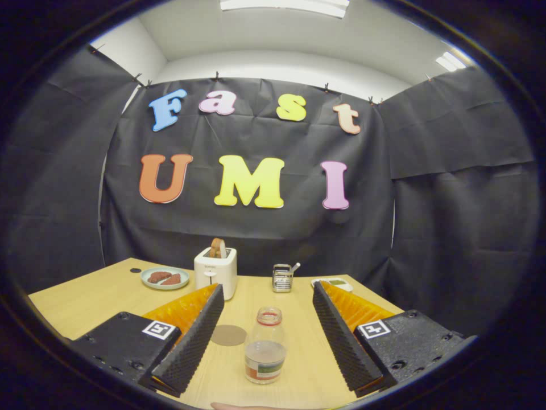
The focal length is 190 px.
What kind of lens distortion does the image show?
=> The image has a wide fisheye look, with a dark rounded border around the view.
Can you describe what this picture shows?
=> A two-fingered gripper faces a wooden table holding a toaster, a bottle and a plate of food, with colorful letters on a black curtain behind it.
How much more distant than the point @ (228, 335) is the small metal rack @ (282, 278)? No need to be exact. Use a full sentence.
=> How much farther the small metal rack @ (282, 278) is than the point @ (228, 335) from the camera: 31 centimeters.
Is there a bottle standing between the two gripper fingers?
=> Yes, a clear bottle stands on the table between the gripper fingers.
